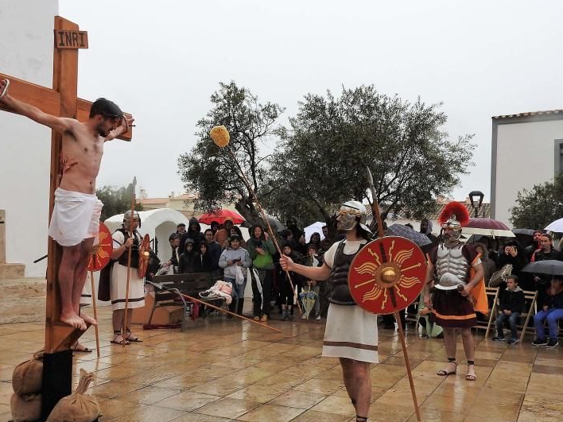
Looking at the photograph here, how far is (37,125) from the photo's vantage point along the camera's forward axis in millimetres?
11502

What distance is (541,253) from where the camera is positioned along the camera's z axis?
9.48 metres

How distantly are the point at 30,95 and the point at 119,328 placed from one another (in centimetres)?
445

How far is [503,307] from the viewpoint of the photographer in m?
9.45

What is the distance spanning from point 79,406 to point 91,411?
0.14m

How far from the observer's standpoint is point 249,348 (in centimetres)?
791

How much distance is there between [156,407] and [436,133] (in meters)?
11.2

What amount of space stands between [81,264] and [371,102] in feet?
34.8

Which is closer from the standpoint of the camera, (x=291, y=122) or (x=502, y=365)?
(x=502, y=365)

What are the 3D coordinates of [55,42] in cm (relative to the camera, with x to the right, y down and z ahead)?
(-173, -129, 472)

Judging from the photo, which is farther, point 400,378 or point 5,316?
point 5,316

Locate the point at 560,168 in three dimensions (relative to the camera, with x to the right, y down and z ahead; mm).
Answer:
(11134, -1678, 25297)

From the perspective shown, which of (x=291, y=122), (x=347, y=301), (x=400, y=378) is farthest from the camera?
(x=291, y=122)

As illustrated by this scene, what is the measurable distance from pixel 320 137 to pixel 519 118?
16.3 m

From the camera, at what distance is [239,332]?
365 inches

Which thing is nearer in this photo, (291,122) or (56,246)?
(56,246)

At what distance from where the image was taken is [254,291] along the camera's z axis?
11047mm

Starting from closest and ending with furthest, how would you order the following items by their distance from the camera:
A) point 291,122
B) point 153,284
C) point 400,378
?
point 400,378
point 153,284
point 291,122

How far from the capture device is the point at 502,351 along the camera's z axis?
835 centimetres

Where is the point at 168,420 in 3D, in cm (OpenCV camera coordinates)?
(-86, 160, 467)

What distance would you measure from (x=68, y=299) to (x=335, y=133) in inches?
361

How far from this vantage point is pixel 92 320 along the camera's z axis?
15.0 ft

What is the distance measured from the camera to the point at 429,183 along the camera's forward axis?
1428 cm
